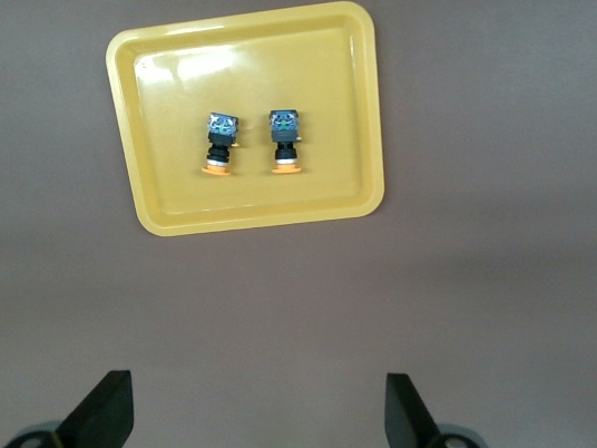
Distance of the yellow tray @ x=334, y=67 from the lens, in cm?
About 55.3 centimetres.

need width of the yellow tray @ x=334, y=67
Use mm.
About 333 millimetres.

